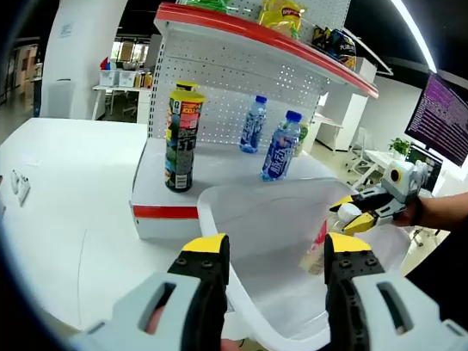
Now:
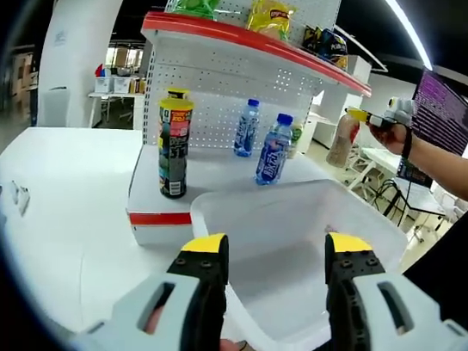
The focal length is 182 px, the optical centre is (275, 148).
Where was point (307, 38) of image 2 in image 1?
[316, 37]
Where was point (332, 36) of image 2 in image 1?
[341, 37]
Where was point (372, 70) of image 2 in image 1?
[378, 73]
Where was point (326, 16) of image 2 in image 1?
[335, 17]
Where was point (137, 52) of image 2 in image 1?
[142, 47]
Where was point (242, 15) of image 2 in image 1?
[252, 12]
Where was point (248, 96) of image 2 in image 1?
[255, 93]
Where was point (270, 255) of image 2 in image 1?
[273, 253]
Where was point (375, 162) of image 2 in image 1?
[377, 164]
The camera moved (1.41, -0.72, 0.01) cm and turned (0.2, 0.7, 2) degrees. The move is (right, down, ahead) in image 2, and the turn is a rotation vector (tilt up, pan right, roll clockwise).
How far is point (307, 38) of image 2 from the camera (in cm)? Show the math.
Match in image 1: (316, 37)
Lens distortion: too large to triangulate
Depth by eye ~ 63.6 cm
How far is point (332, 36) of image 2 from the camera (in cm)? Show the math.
Match in image 1: (341, 37)
Lens distortion: too large to triangulate
Depth by eye ~ 54.4 cm
